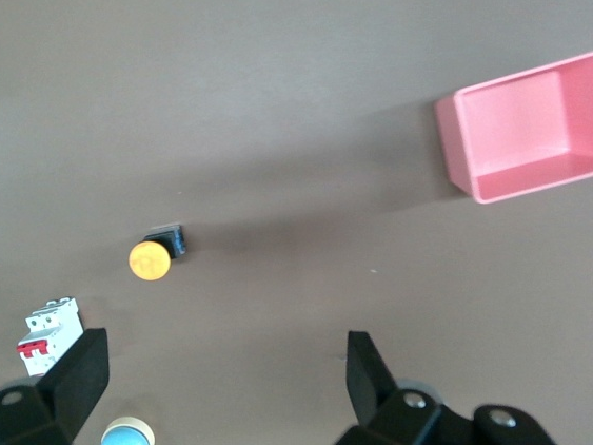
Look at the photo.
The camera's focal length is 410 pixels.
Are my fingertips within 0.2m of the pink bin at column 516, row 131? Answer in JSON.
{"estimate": false}

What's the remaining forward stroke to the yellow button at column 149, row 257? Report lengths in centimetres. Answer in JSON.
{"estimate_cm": 22.5}

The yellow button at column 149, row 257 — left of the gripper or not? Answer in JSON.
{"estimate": true}

